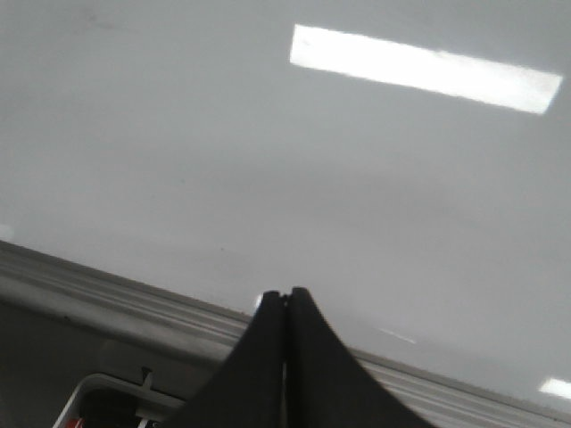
Tell me how far into the scene the surface at (57, 276) sits, measured from the camera. A rough figure will do.
=> Approx. 16 cm.
Out of the surface at (373, 231) and the surface at (266, 316), which is closer in?
=> The surface at (266, 316).
Tell me how far into the scene the surface at (30, 259) sits, measured from the camera. A rough figure will do.
=> Approx. 16 cm.
Estimate, in the real 3D scene, the distance from the surface at (57, 276) to the surface at (266, 316). A rough figure will do.
=> Approx. 10 cm.
How far off is the surface at (479, 176) from the surface at (373, 231)? A rough figure will do.
=> Approx. 4 cm.
So how far away from us is the surface at (316, 37) in this picture? A rough figure will do.
=> Approx. 17 cm.
For this image, determine the depth of the surface at (479, 176). A rough figure will do.
=> Approx. 16 cm.
Checking: how far is the surface at (108, 242) from my camera right now? A rough figure will do.
=> Approx. 16 cm.
